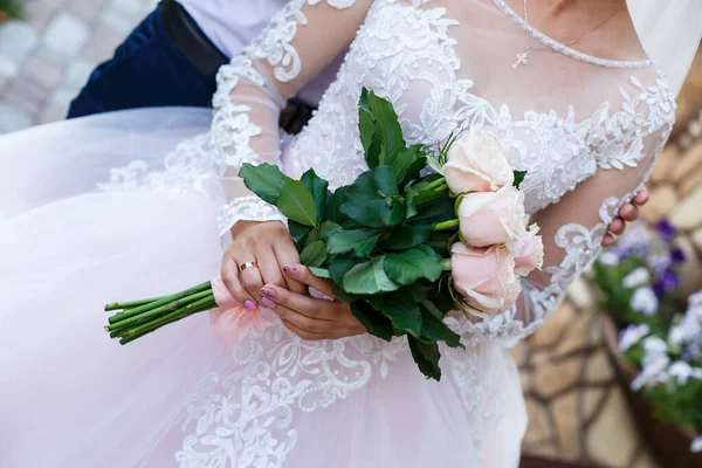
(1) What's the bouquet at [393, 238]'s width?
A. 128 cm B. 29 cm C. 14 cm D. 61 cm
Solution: B
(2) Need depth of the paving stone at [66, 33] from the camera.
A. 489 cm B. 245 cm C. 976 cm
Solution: B
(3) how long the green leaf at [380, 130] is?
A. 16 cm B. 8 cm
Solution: B
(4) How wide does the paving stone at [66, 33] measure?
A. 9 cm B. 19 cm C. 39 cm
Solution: A
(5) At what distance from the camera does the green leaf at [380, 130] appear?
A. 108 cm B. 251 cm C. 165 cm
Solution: A
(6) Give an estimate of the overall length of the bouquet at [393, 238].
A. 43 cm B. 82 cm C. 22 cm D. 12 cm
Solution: A
